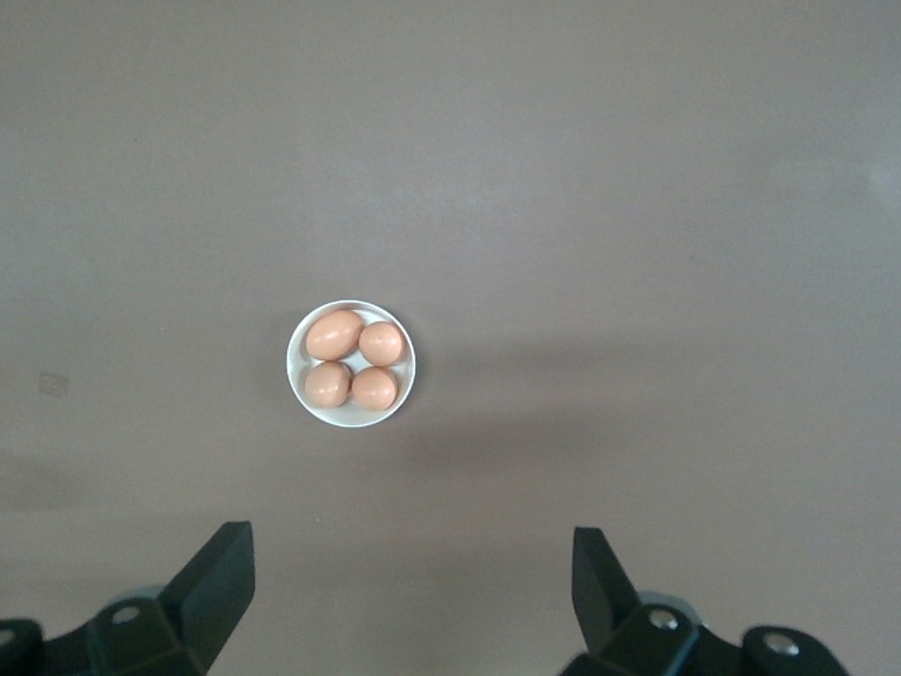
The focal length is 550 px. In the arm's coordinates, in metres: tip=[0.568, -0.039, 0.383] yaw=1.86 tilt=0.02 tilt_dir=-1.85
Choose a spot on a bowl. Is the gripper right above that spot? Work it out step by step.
Bowl: at (348, 414)
Going straight down, the gripper lands at: (444, 358)
Gap right in the picture ≈ -0.092 m
Gap up in the picture ≈ -0.049 m
Picture right, in the arm's axes = (cos(yaw), sin(yaw)) = (cos(1.86), sin(1.86)) = (-0.285, 0.958)
Picture up, in the arm's axes = (-sin(yaw), cos(yaw)) = (-0.958, -0.285)
Move = gap right × picture right + gap up × picture up = -0.092 × (-0.285, 0.958) + (-0.049) × (-0.958, -0.285) = (0.073, -0.074) m
Target = tip + move = (0.568, -0.039) + (0.073, -0.074) = (0.641, -0.113) m
Length of the move = √(0.073² + (-0.074)²) = 0.104 m
Lined up (within 0.02 m)? 0.104 ≥ 0.02, so no
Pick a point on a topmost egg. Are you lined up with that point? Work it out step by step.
Topmost egg: at (332, 337)
Going straight down, the gripper lands at: (444, 358)
Gap right in the picture ≈ -0.103 m
Gap up in the picture ≈ 0.026 m
Picture right, in the arm's axes = (cos(yaw), sin(yaw)) = (cos(1.86), sin(1.86)) = (-0.285, 0.958)
Picture up, in the arm's axes = (-sin(yaw), cos(yaw)) = (-0.958, -0.285)
Move = gap right × picture right + gap up × picture up = -0.103 × (-0.285, 0.958) + 0.026 × (-0.958, -0.285) = (0.004, -0.106) m
Target = tip + move = (0.568, -0.039) + (0.004, -0.106) = (0.572, -0.145) m
Length of the move = √(0.004² + (-0.106)²) = 0.106 m
Lined up (within 0.02 m)? 0.106 ≥ 0.02, so no
